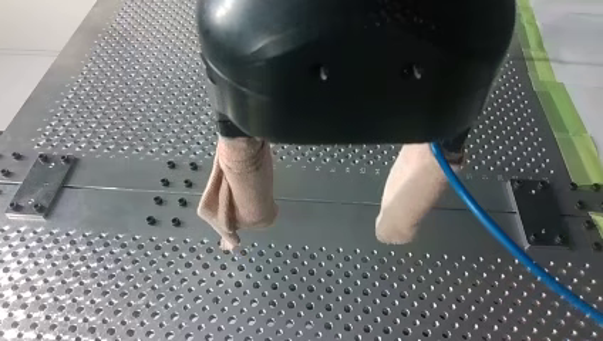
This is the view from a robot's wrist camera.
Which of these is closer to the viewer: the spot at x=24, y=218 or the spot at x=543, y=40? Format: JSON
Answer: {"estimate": "spot at x=24, y=218"}
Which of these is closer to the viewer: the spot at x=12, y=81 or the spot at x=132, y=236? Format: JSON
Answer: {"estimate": "spot at x=132, y=236"}
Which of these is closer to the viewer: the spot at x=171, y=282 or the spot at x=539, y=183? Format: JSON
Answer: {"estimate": "spot at x=171, y=282"}
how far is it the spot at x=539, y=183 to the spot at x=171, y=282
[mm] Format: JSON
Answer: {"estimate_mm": 468}
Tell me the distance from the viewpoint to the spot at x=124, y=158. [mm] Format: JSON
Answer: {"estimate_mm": 589}
